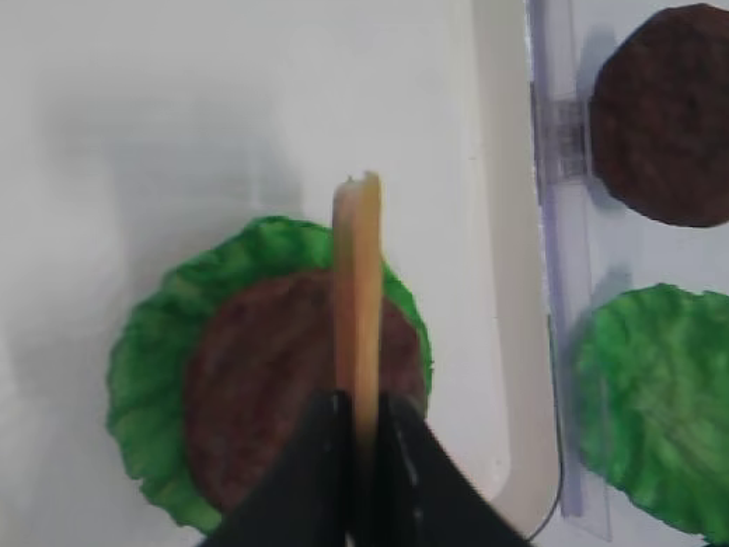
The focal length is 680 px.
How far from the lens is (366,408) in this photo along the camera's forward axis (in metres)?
0.110

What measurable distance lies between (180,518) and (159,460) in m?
0.022

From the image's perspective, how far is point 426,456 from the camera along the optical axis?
9.3cm

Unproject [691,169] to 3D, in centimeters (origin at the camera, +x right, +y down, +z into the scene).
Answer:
(12.7, -4.1, 27.0)

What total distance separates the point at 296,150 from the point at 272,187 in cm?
1.7

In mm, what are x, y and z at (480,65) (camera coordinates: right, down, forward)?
(49, -89, 293)

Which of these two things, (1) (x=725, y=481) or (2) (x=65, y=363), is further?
(1) (x=725, y=481)

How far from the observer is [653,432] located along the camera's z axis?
0.321 m

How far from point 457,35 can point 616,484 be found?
22.5 cm

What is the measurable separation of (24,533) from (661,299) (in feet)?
0.876

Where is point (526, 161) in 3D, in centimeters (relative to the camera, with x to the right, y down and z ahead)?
(6.9, -4.8, 29.5)

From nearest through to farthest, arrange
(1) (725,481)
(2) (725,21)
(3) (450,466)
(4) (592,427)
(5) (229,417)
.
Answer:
(3) (450,466) < (5) (229,417) < (2) (725,21) < (1) (725,481) < (4) (592,427)

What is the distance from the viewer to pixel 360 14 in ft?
0.887

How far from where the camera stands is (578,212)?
30.8 cm

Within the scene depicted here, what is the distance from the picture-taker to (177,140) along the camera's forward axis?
0.247 m

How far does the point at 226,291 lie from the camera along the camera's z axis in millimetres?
235

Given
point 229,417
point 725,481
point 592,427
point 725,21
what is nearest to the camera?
point 229,417

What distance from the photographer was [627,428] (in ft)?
1.088

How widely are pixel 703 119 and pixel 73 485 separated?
0.267 m

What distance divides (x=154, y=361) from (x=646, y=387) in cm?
22.0

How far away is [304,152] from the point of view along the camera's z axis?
10.52 inches

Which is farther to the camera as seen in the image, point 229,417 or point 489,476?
point 489,476

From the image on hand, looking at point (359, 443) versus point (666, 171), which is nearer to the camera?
point (359, 443)
